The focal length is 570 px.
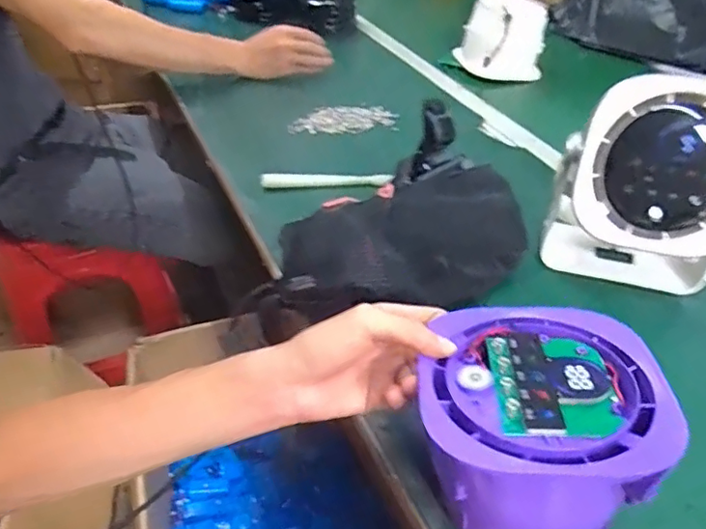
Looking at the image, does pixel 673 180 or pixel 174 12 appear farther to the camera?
pixel 174 12

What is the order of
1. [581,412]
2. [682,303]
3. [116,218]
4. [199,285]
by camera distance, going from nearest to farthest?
[581,412], [682,303], [116,218], [199,285]

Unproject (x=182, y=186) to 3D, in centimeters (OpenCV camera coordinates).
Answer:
(-30.7, -13.7, 102.8)

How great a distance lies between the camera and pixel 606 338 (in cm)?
36.1

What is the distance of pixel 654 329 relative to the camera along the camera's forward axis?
0.569m

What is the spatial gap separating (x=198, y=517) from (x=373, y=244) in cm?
67.0

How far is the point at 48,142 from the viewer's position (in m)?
0.965

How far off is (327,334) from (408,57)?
2.743 ft

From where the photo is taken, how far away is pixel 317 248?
479 mm

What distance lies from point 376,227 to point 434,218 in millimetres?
78

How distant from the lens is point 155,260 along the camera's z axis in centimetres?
144.6

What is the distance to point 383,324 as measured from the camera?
34.6 centimetres

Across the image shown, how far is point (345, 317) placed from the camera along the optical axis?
0.354 m

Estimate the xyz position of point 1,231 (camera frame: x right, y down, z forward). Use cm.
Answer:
(-61.6, -5.6, 99.6)

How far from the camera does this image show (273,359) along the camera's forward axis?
0.360 m

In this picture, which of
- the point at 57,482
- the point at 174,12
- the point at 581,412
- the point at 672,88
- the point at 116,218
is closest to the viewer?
the point at 581,412

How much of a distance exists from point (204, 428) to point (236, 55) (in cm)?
69.3

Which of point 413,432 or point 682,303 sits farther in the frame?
point 682,303

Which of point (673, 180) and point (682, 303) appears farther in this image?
point (682, 303)

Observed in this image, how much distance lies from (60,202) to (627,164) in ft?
2.820

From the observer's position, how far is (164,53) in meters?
0.861

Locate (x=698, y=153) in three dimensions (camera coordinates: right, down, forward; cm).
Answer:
(28.2, -9.0, 46.9)
